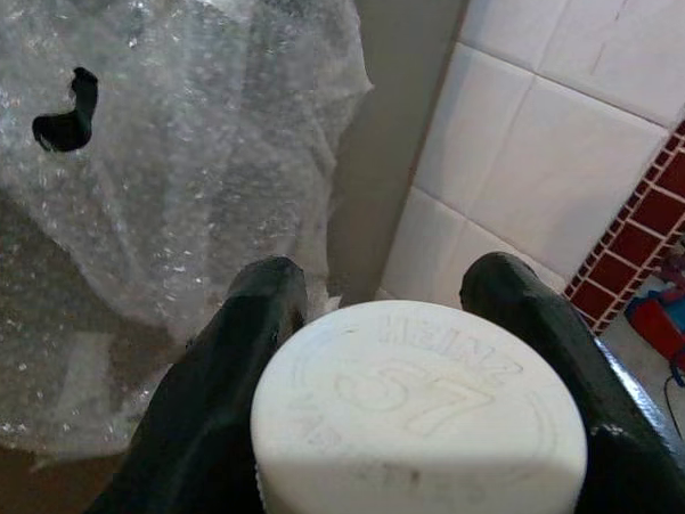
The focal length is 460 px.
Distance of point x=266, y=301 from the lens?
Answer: About 2.8 inches.
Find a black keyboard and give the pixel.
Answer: Not in the image.
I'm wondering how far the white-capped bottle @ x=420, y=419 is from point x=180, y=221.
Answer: About 9.4 inches.
